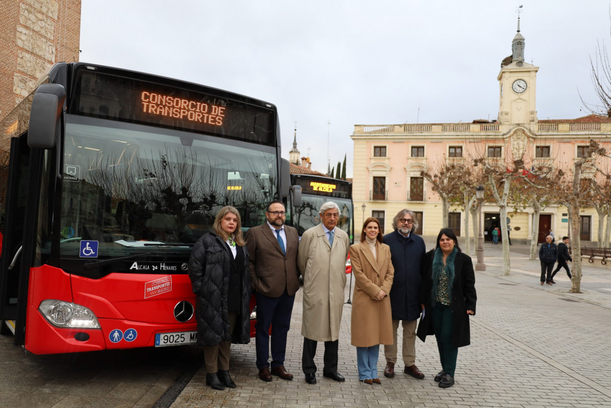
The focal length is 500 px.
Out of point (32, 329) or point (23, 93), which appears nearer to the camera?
point (32, 329)

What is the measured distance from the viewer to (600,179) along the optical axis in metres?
41.3

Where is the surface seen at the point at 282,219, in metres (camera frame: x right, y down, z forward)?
(-0.24, 0.16, 5.21)

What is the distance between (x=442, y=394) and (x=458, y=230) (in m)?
44.1

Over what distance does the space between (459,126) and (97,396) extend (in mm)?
46312

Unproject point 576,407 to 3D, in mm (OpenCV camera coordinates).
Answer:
(2514, 1883, 4680)

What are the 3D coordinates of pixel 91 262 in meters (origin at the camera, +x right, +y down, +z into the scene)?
(-1.84, 0.51, 4.36)

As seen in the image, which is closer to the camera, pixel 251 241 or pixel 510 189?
pixel 251 241

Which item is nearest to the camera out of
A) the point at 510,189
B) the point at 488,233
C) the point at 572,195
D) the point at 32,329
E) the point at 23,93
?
the point at 32,329

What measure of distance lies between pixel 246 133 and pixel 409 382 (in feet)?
10.4

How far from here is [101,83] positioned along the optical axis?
464 cm

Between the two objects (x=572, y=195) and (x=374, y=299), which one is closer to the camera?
(x=374, y=299)

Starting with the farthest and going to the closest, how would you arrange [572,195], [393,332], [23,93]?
[23,93]
[572,195]
[393,332]

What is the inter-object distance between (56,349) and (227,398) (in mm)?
1523

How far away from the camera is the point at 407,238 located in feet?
17.9

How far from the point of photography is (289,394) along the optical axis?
15.5 ft

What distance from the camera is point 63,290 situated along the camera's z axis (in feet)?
14.1

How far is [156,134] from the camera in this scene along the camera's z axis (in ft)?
16.0

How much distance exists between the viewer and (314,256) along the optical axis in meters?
5.14

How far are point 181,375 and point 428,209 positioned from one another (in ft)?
144

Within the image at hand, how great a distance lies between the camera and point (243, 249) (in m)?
4.97

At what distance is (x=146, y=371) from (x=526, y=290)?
12956 mm

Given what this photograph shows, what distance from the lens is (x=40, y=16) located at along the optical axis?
23.4 meters
